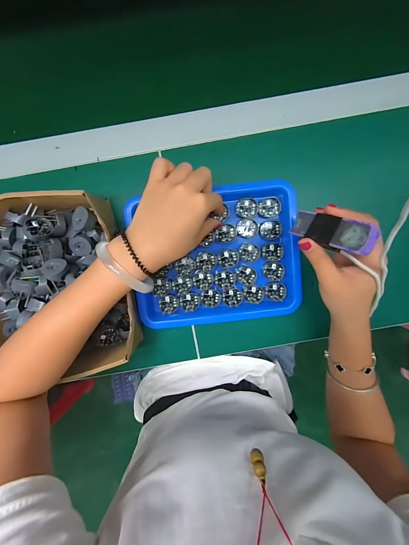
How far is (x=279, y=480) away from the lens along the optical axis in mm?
187

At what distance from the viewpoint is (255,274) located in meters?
0.32

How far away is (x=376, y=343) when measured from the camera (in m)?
1.15

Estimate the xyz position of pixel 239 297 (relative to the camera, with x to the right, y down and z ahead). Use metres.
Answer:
(0.049, 0.034, 0.327)

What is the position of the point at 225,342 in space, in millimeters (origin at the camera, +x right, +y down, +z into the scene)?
(32, 108, 361)

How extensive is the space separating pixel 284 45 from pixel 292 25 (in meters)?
0.05

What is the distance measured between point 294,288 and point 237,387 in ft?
0.57

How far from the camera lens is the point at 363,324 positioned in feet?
0.88

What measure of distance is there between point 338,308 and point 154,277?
0.744 ft

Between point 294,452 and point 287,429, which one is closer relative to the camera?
point 294,452

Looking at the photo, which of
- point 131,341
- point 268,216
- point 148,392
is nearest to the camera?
point 131,341

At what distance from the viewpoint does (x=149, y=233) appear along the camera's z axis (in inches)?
8.68

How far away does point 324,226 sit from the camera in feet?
0.74

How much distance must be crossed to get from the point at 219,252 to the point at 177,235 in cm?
10.6

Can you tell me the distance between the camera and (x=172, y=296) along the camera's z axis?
32.7cm

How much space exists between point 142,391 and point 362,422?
1.052 feet

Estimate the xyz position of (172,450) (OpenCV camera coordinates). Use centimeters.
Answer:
(-2.7, 15.0, 19.9)

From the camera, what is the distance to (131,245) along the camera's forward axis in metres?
0.22

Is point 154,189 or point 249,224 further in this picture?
point 249,224

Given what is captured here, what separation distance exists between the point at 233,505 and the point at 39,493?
12.6cm

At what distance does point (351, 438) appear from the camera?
0.31 meters

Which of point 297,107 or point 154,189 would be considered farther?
point 297,107

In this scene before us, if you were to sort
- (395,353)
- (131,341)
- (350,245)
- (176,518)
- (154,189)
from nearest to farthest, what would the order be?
1. (176,518)
2. (350,245)
3. (154,189)
4. (131,341)
5. (395,353)
